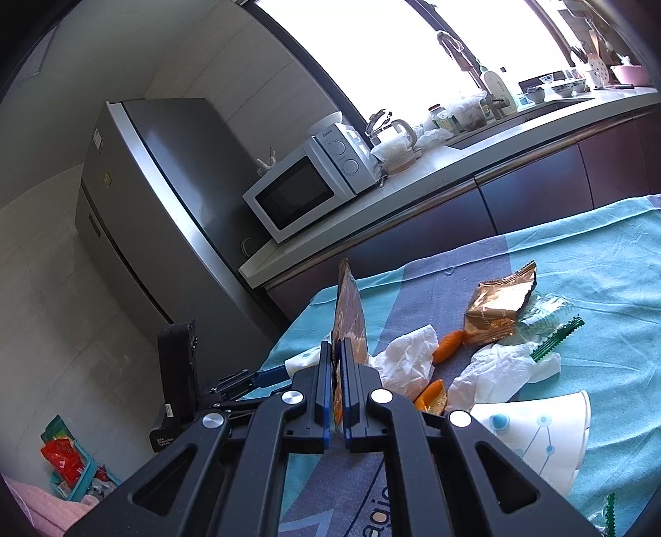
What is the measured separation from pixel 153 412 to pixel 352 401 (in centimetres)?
164.9

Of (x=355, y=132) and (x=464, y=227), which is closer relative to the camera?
(x=464, y=227)

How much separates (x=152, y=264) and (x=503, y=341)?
1.094 m

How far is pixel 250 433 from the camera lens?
0.061 metres

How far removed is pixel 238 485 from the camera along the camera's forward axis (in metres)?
0.042

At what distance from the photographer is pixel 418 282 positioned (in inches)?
14.09

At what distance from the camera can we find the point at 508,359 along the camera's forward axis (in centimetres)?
15.0

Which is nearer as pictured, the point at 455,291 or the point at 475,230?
the point at 455,291

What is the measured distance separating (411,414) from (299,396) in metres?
0.037

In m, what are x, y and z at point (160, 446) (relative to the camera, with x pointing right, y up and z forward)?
(-0.145, -0.135, 0.145)

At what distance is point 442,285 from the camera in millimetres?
317

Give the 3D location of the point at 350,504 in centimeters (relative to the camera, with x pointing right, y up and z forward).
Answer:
(1.5, -17.7, 14.9)

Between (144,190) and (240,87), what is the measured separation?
0.781 metres

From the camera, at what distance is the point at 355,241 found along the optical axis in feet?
2.165

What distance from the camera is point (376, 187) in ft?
2.549

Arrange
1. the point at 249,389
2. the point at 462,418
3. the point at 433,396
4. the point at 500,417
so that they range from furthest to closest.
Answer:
1. the point at 249,389
2. the point at 433,396
3. the point at 500,417
4. the point at 462,418

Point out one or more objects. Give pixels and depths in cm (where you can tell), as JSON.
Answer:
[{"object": "glass kettle", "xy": [393, 143]}, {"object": "steel refrigerator", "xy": [136, 198], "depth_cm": 67.3}]

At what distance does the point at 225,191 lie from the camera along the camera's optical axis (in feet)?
3.047
